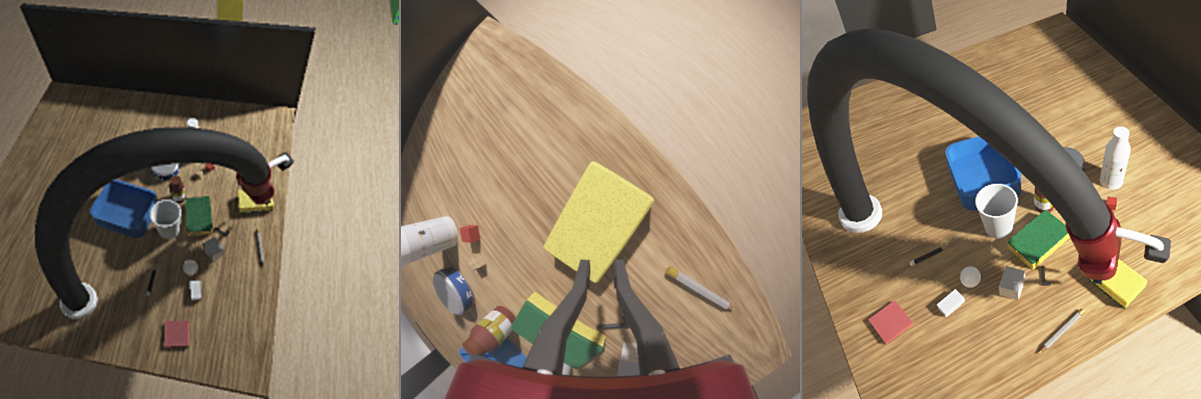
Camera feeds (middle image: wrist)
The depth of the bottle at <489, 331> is 18.1 cm.
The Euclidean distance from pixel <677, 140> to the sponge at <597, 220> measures 76.5 cm.
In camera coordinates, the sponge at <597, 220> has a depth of 16.3 cm.
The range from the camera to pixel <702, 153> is 76.8 cm.
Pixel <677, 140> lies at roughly 78.4 cm from the camera.
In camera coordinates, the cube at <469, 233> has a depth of 20.9 cm.
